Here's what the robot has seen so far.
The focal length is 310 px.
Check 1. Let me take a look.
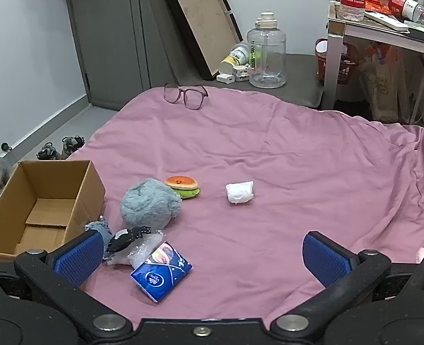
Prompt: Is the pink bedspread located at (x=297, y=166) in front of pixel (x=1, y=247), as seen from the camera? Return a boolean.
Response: False

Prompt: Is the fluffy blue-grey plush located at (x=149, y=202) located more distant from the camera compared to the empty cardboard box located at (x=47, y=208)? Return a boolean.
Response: False

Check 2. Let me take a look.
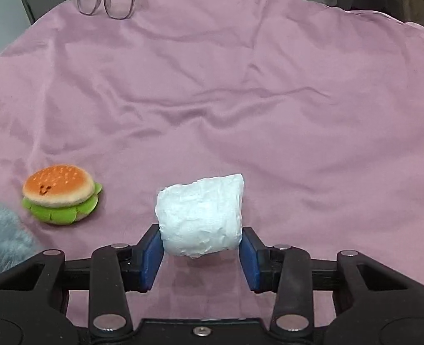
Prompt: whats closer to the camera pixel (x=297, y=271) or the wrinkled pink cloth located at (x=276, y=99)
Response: pixel (x=297, y=271)

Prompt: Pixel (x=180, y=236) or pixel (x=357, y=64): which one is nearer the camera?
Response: pixel (x=180, y=236)

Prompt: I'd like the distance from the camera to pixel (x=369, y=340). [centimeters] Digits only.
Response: 4.9

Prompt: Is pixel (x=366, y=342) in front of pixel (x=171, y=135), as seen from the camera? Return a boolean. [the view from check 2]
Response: True

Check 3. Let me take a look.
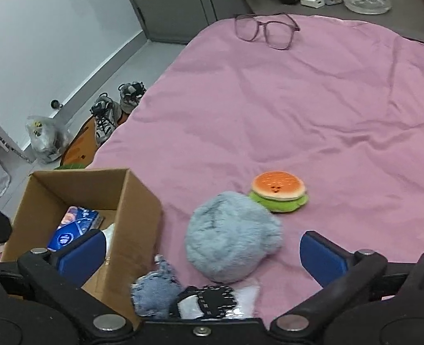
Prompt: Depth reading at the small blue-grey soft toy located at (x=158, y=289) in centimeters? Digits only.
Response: 29.7

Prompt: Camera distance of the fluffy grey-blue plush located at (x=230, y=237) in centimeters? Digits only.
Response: 27.5

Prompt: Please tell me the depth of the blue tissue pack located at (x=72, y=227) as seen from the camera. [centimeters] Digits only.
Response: 37.0

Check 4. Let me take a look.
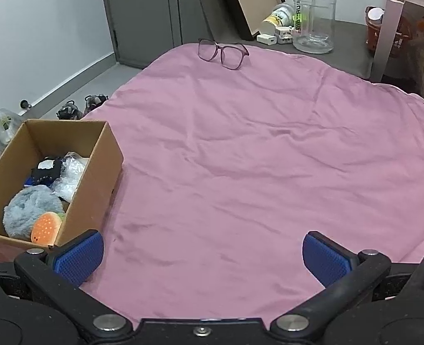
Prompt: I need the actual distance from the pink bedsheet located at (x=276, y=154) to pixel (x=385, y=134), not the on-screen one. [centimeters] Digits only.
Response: 20.7

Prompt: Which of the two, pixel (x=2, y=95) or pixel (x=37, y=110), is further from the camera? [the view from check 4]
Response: pixel (x=37, y=110)

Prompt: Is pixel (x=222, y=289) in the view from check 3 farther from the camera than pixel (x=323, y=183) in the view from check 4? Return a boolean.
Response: False

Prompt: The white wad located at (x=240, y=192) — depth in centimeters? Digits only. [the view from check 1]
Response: 50.8

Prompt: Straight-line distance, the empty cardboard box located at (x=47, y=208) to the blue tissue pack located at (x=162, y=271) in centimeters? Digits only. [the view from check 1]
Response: 28.0

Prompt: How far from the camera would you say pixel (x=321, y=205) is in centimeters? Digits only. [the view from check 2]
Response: 20.4

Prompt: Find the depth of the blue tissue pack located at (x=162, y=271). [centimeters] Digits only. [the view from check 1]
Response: 40.5

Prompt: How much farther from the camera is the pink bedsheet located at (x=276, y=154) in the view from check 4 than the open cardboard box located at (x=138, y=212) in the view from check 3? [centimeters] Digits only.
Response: 15.5

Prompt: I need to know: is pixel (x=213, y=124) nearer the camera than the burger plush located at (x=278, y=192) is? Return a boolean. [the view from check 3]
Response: False

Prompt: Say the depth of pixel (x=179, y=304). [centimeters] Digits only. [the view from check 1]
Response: 39.3

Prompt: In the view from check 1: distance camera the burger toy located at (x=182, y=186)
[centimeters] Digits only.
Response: 53.3

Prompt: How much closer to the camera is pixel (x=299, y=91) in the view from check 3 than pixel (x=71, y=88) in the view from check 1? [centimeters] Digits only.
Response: 125.8

